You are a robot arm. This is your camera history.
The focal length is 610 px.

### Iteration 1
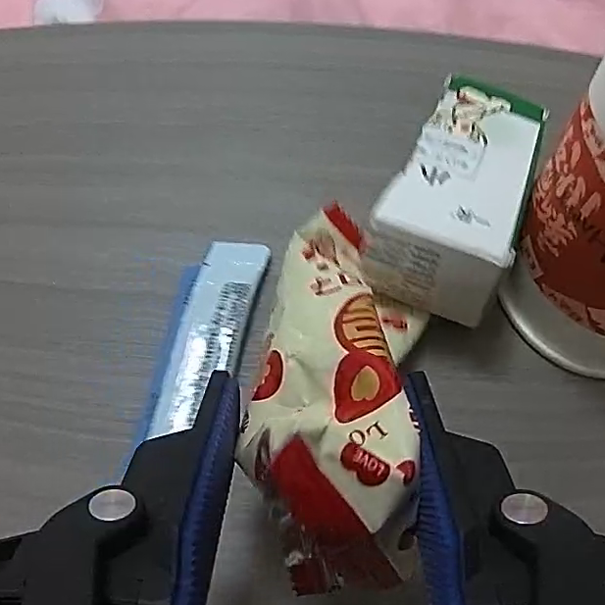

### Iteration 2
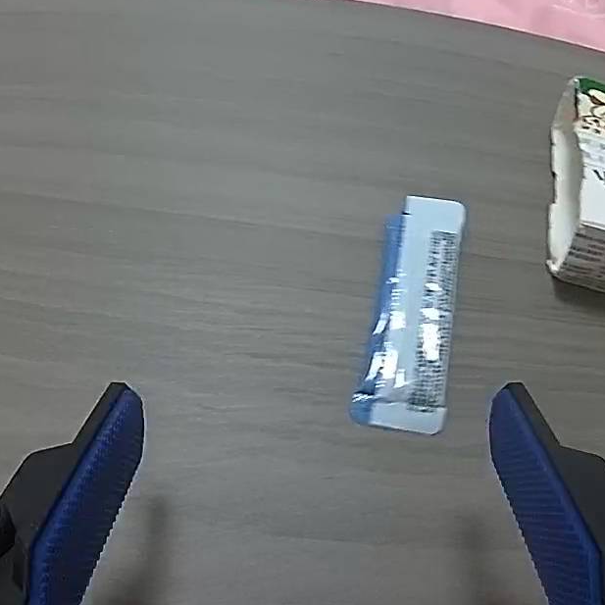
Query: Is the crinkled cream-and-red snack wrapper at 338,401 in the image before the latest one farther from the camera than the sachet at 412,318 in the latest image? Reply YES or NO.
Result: NO
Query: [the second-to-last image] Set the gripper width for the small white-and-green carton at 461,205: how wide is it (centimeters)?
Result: about 3.6 centimeters
